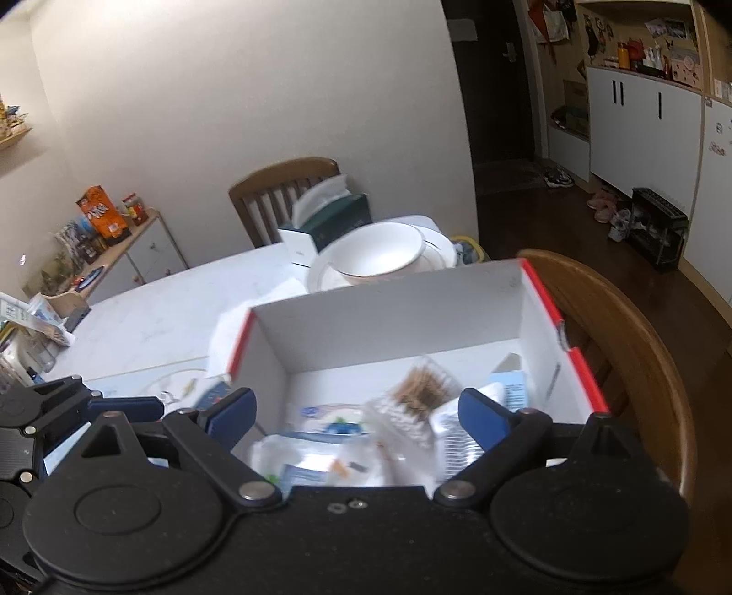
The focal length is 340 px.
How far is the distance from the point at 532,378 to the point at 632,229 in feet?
6.357

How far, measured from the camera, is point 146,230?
3.756 ft

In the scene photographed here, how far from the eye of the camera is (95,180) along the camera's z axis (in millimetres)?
1089

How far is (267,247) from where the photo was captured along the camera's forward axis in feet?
2.250

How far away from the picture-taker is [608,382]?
1.138 feet

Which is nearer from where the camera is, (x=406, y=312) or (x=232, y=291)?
(x=406, y=312)

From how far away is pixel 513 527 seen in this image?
0.044 metres

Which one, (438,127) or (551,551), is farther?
(438,127)

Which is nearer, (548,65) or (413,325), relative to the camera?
(413,325)

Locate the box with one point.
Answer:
(545,347)

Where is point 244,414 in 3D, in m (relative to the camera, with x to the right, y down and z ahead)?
(-0.040, 0.036, 0.111)

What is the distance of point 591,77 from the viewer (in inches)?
55.19

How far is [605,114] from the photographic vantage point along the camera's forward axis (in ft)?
4.766

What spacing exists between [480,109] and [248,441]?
2932 mm

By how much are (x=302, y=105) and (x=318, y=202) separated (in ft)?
2.421

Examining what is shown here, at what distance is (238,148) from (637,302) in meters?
1.860

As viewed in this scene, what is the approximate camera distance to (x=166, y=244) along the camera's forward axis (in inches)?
49.98

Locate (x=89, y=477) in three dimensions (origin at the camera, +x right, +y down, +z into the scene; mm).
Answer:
(-52, 32, 45)
